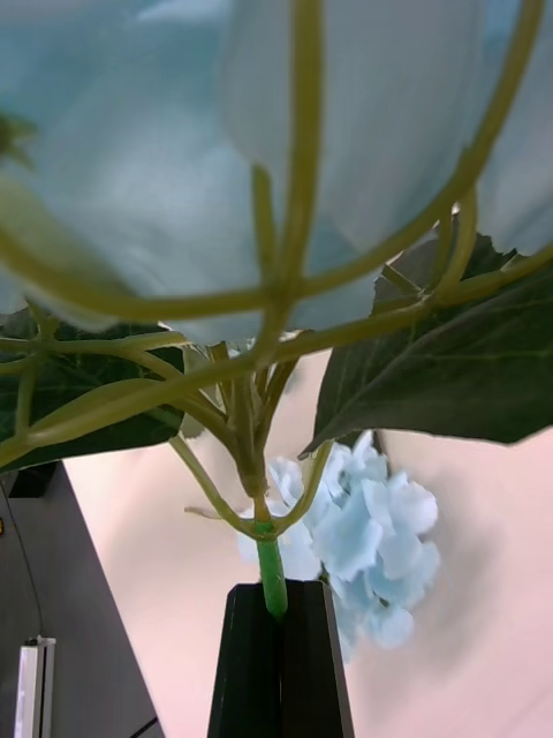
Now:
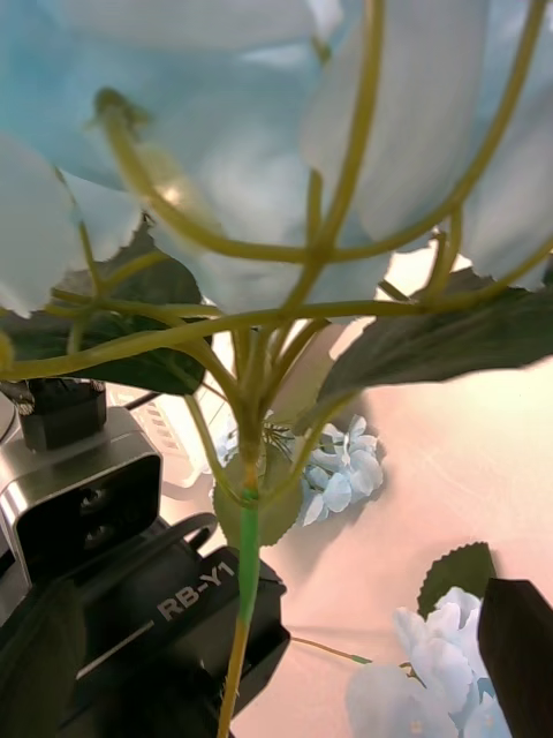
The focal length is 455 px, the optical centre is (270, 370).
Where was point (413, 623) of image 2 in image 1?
[288, 466]
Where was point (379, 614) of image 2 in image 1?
hidden
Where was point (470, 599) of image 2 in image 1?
[344, 448]
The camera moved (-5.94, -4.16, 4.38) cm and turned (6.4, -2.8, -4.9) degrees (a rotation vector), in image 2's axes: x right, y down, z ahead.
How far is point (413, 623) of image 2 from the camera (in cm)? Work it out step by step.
Same point in image 1: (288, 466)
Lens distortion: small
With the camera's turn undone = (288, 466) rotated by (-6.4, 2.8, 4.9) degrees = (300, 523)
Shift in x = 300 - 413 = -113 px
Pixels from centre = 300 - 270 = 30 px
Depth = (focal length * move right - pixels from centre * move ahead) / shift = (455 * (-5.94) - 30 * 4.38) / (-113) = (-2702.7 - 131.4) / (-113) = -2834.1 / (-113) = 25.1 cm
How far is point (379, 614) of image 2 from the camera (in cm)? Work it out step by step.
Same point in image 1: hidden, so can't triangulate
Depth ~ 36.7 cm
